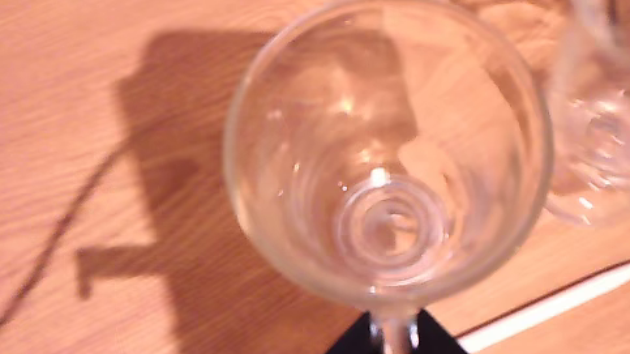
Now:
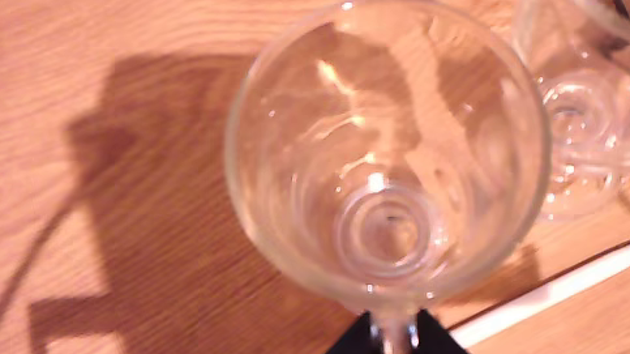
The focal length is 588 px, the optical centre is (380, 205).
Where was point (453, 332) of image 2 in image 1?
[460, 339]
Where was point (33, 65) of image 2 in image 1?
[113, 104]
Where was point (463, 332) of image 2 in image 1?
[469, 339]
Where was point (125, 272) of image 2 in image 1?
[189, 281]
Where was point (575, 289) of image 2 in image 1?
[569, 304]
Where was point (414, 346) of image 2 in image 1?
on the gripper
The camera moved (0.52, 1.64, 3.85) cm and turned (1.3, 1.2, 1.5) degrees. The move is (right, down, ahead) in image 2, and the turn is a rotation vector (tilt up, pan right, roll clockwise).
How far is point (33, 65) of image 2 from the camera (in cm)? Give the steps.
Same point in image 1: (113, 104)
Lens distortion: small
Without the rotation = (113, 104) rotated by (-1.3, -1.2, -1.5) degrees = (97, 124)
Shift in x = 97 - 33 = 64 px
Pixels from centre = 97 - 380 = -283 px
Depth = (focal length × move right - pixels from centre × move ahead) / shift = (588 × 0.52 - (-283) × 3.85) / 64 = (305.76 - (-1089.55)) / 64 = 1395.31 / 64 = 21.8 cm
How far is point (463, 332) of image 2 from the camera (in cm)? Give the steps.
Same point in image 1: (469, 339)
Lens distortion: small
Without the rotation = (469, 339) rotated by (-1.3, -1.2, -1.5) degrees = (461, 350)
Shift in y = 350 - 332 = 18 px
Pixels from centre = 350 - 205 = 145 px
Depth = (focal length × move down - pixels from centre × move ahead) / shift = (588 × 1.64 - 145 × 3.85) / 18 = (964.32 - 558.25) / 18 = 406.07 / 18 = 22.6 cm
